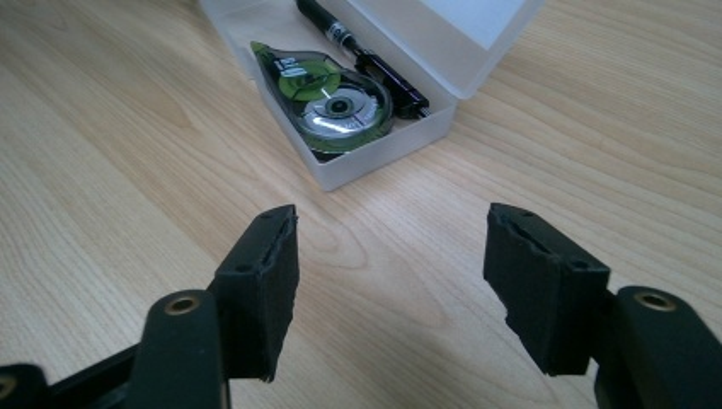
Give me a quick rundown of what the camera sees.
A translucent plastic case sits on a light wood-grain surface, holding a black pen and a green and clear tape dispenser. The black gripper fingers reach in from the bottom of the view, with bare surface between them.
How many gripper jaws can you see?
Two jaws.
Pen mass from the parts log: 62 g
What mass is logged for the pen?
62 g
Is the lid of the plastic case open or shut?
The lid is open.
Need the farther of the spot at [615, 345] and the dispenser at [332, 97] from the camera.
The dispenser at [332, 97]
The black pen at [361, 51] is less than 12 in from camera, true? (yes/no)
Yes
